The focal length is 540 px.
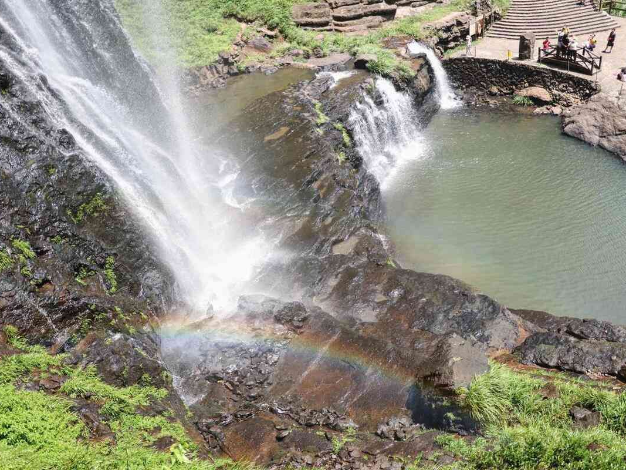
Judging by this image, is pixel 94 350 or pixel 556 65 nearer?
pixel 94 350

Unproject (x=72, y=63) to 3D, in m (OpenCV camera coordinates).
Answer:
(-8.19, -5.84, 18.56)

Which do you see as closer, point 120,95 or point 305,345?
point 305,345

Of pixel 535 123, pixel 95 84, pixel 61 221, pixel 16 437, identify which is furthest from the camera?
pixel 535 123

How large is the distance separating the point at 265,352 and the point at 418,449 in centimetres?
456

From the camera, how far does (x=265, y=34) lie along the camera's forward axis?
104 feet

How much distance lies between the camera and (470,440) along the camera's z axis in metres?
9.11

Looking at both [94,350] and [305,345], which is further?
[305,345]

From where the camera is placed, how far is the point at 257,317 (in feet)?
44.1

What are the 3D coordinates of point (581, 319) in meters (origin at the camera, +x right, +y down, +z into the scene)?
(7.07, 2.21, 14.27)

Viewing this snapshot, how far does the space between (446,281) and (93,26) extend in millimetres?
15659

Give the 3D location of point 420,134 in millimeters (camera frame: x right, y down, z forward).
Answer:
(5229, -4845, 26313)

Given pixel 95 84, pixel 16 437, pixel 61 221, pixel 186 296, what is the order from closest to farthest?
pixel 16 437 → pixel 61 221 → pixel 186 296 → pixel 95 84

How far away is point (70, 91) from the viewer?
15800 mm

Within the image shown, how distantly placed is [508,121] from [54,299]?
2308 cm

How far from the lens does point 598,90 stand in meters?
26.2

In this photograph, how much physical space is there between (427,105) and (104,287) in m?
20.8

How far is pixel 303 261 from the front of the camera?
51.8ft

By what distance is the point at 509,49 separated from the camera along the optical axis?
31.6m

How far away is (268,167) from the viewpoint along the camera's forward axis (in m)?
20.0

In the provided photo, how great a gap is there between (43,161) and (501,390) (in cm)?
1099

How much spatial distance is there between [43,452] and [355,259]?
974 cm

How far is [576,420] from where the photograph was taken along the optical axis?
9.50 metres
